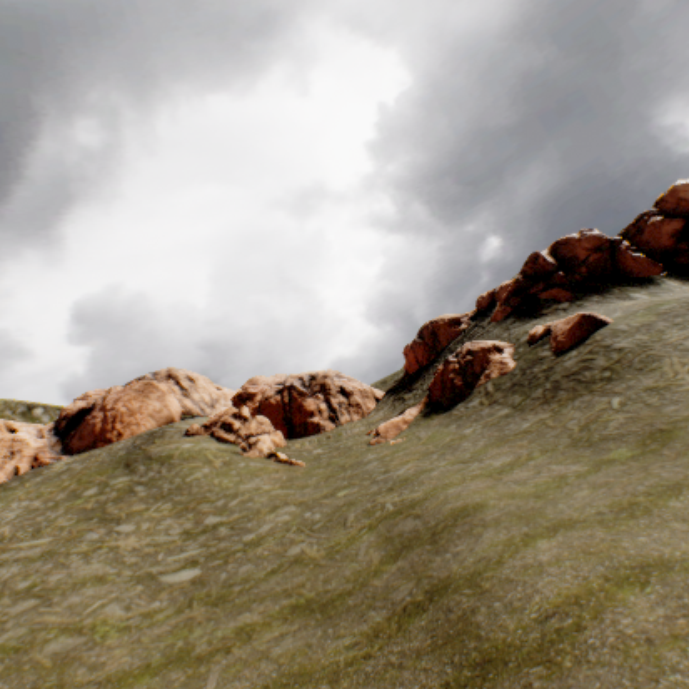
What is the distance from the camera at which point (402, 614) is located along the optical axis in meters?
11.6

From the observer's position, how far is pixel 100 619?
1726 centimetres

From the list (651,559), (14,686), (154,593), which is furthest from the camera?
(154,593)

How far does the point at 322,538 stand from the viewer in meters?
18.7

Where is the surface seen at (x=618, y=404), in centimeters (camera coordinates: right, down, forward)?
(980, 203, 1923)

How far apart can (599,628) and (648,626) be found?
62 cm

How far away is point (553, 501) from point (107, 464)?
96.2 feet

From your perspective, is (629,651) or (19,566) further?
(19,566)

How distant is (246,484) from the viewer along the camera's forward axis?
1117 inches

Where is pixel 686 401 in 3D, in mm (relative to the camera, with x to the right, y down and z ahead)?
(11060, 1737, 17301)

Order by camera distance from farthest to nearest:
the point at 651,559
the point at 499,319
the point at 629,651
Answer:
1. the point at 499,319
2. the point at 651,559
3. the point at 629,651

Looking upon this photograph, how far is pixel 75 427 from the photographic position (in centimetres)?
4889

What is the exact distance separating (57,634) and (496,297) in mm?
34846

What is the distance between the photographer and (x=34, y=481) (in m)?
37.1

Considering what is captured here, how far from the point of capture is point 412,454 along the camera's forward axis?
25445 millimetres

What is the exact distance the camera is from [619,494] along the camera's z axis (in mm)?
12892

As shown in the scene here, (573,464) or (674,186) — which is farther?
(674,186)

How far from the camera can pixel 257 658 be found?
41.6 ft

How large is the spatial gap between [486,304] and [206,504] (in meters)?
26.9

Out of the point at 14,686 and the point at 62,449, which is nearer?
the point at 14,686

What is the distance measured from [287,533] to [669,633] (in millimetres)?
14737

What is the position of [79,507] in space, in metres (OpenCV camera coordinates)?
(-13.06, 7.84, 28.35)

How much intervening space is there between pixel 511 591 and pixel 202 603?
33.6 ft
